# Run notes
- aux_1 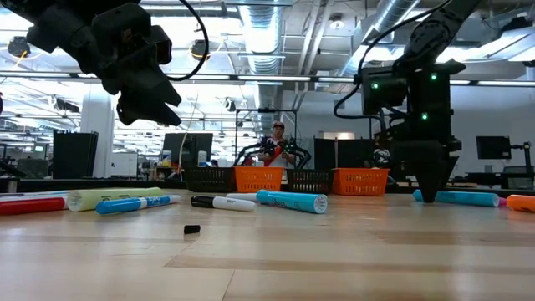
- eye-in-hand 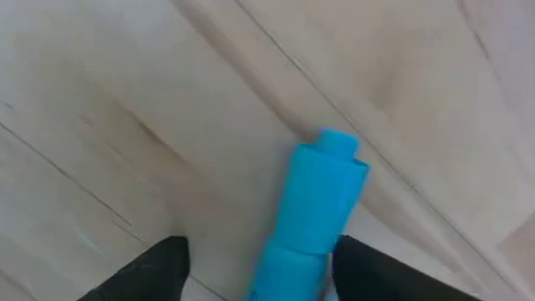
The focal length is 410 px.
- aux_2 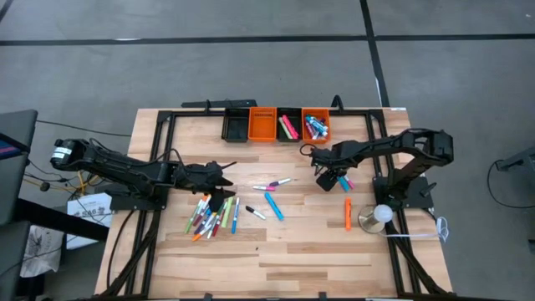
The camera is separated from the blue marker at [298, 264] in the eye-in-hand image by 9.9 cm.
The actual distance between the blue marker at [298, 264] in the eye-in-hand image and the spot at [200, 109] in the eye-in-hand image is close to 4.4 cm.
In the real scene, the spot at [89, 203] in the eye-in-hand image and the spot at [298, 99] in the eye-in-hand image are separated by 5.6 cm, point to point.
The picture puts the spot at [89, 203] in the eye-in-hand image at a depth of 9.3 cm.
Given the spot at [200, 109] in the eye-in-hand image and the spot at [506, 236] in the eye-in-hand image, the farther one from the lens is the spot at [506, 236] in the eye-in-hand image.
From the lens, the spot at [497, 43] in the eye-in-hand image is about 11.3 cm away.
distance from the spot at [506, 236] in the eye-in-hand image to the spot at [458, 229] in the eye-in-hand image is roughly 1.7 cm
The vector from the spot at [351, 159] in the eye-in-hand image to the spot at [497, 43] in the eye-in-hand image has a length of 4.9 cm.
